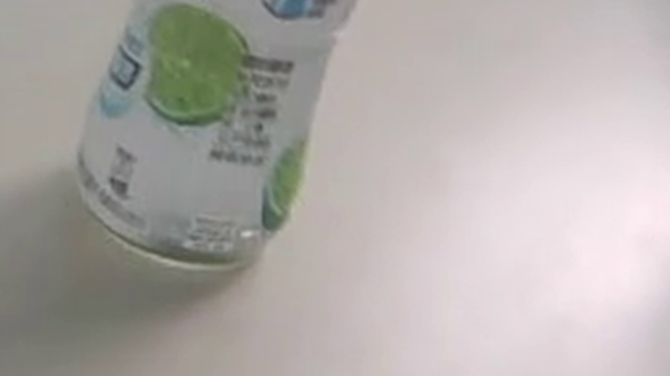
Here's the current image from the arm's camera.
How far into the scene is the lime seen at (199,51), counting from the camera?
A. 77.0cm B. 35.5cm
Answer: B
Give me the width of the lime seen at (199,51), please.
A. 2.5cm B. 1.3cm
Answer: A
